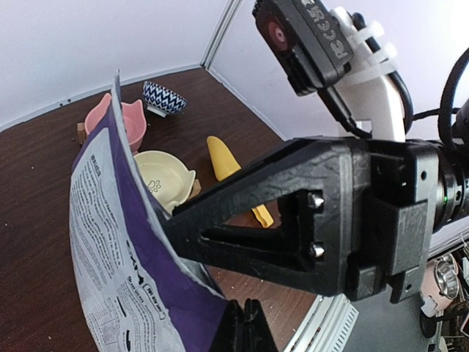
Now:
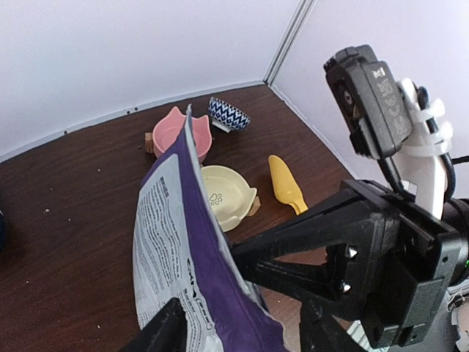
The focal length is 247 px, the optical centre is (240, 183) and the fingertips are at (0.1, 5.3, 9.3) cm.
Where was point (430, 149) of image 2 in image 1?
[376, 69]
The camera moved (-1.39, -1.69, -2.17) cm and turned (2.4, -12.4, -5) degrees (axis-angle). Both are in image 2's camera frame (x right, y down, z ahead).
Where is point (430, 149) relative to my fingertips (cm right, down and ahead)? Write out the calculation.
Same point in image 1: (376, 69)
Lens distortion: too large to triangulate
Estimated depth ≈ 9.0 cm
Right of the camera ≈ 8.8 cm
Down from the camera ≈ -1.6 cm
Offset = (right, down, depth) - fingertips = (8.8, -1.6, 9.0) - (0.1, 5.3, 9.3) = (8.7, -6.9, -0.3) cm
Is that point where the fingertips would close? no
